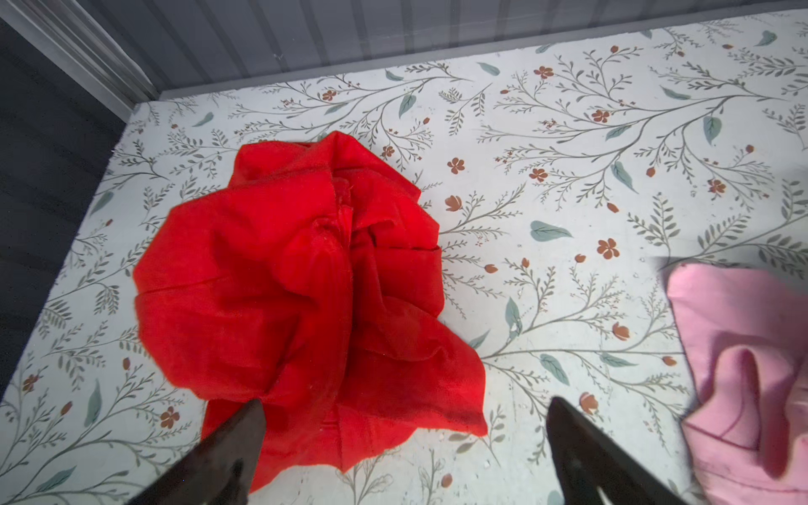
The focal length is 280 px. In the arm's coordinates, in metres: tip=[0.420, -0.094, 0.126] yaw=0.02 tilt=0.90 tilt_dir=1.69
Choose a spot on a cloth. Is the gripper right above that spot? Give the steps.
Cloth: pixel (290, 300)
Where the gripper would land: (419, 404)
Gap right in the image ≈ -0.075 m
Gap up in the image ≈ 0.055 m
Image right, in the arm's axes = (cos(yaw), sin(yaw)) = (cos(0.02), sin(0.02)) = (1.000, 0.020)
Image up, in the arm's axes = (-sin(yaw), cos(yaw)) = (-0.020, 1.000)
Move = gap right × image right + gap up × image up = -0.075 × (1.000, 0.020) + 0.055 × (-0.020, 1.000) = (-0.076, 0.053) m
New position = tip + move = (0.420, -0.094) + (-0.076, 0.053) = (0.344, -0.041) m
Distance to move = √((-0.076)² + 0.053²) = 0.093 m
Lined up (within 0.02 m)? 0.093 ≥ 0.02, so no
